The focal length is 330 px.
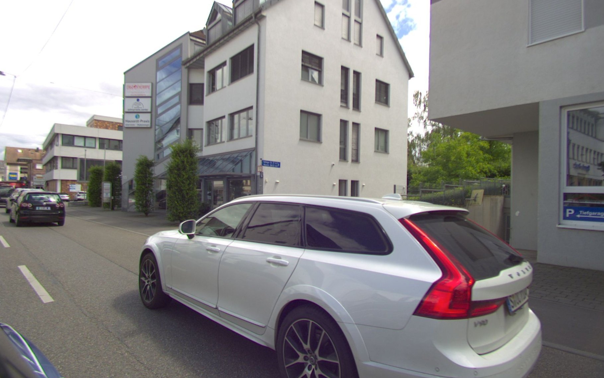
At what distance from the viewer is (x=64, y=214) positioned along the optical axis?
1423 centimetres

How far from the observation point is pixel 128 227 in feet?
49.8

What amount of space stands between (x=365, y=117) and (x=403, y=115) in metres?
4.46

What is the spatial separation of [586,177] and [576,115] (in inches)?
52.7

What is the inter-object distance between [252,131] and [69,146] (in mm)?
50582

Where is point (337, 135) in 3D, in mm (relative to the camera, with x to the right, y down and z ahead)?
(2123, -3119, 19882)

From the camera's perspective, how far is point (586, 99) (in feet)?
23.6

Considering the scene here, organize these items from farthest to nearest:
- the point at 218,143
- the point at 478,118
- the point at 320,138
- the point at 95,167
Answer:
the point at 95,167, the point at 218,143, the point at 320,138, the point at 478,118

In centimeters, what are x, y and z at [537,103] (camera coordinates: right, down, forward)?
(562, -199, 805)

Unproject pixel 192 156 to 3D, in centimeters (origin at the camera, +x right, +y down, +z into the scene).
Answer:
(-536, -156, 1601)

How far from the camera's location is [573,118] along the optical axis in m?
7.54

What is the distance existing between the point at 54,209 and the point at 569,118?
710 inches

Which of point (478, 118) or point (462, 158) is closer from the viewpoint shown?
point (478, 118)

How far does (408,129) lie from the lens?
25.0 meters

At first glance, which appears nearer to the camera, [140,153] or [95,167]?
[140,153]

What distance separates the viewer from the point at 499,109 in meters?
8.75

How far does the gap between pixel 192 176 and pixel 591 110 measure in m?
14.4

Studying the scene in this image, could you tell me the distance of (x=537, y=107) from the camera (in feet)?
27.9

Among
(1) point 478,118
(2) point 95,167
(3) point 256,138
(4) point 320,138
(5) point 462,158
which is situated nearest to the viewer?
(1) point 478,118

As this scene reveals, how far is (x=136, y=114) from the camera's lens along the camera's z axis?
23.5m

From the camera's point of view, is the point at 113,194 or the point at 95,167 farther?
the point at 95,167

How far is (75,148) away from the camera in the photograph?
53.7 m

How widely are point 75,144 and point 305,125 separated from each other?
5226 centimetres
